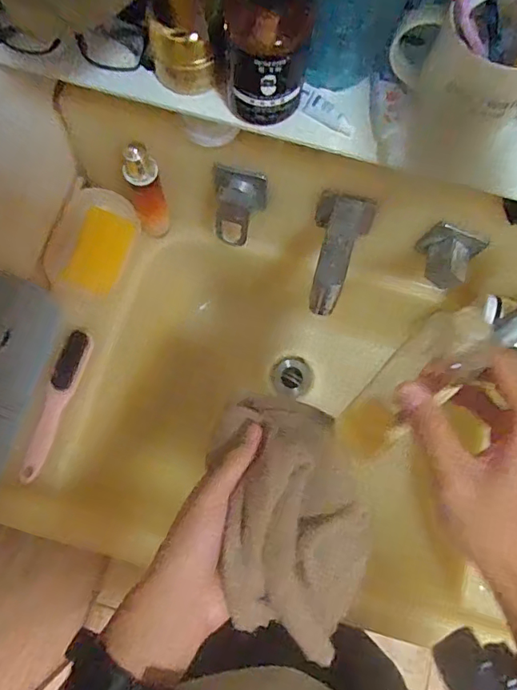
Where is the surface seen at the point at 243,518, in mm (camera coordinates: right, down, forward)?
(-10, 117, 341)

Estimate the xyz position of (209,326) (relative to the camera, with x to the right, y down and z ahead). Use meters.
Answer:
(-0.074, -0.028, 0.758)

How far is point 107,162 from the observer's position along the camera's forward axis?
59.7 centimetres

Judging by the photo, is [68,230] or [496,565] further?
[68,230]

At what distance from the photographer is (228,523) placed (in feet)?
1.127

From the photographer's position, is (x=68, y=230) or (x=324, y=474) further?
(x=68, y=230)

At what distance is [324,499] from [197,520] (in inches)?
3.50

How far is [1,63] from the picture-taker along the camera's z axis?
1.420 ft

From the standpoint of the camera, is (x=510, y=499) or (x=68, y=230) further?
(x=68, y=230)

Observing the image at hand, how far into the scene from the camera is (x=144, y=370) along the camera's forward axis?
683 mm

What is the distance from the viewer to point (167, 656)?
0.324 m

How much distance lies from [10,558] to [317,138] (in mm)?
709

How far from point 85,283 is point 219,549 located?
399 mm

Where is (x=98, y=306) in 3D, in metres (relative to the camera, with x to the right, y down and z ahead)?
(-0.200, -0.048, 0.626)

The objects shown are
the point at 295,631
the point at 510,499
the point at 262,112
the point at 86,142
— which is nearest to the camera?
the point at 510,499

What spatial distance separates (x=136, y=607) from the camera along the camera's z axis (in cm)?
33.2

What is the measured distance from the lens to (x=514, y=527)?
27.1 centimetres

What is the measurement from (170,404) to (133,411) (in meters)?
0.060

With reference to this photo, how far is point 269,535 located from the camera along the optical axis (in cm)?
33.4

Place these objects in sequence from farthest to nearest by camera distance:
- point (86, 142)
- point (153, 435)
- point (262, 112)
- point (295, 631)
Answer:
point (153, 435), point (86, 142), point (262, 112), point (295, 631)

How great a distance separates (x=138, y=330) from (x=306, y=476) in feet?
1.289

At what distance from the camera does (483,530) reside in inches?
10.79

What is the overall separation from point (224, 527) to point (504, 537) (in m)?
0.173
